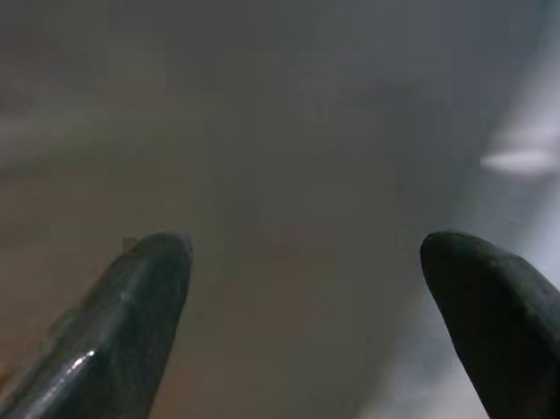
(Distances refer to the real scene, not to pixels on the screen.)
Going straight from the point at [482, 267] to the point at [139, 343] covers seven centimetres.
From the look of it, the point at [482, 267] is seven centimetres from the camera.
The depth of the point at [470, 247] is eight centimetres.
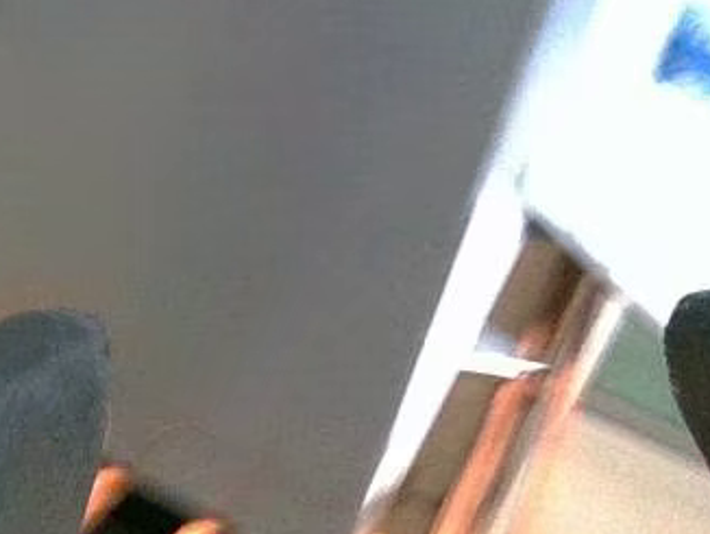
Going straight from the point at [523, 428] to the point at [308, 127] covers twenty-seven centimetres.
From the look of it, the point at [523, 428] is forty-eight centimetres from the camera.
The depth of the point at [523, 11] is twenty-three centimetres.
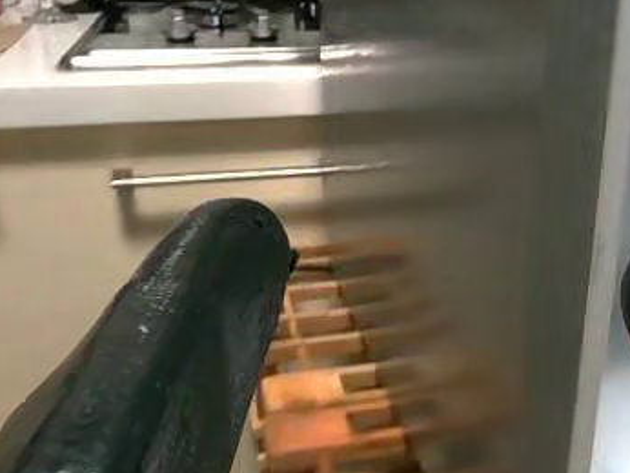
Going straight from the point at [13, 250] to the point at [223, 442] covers sixty-six centimetres.
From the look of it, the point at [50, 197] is sixty-seven centimetres from the camera.
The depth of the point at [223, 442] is eight centimetres.
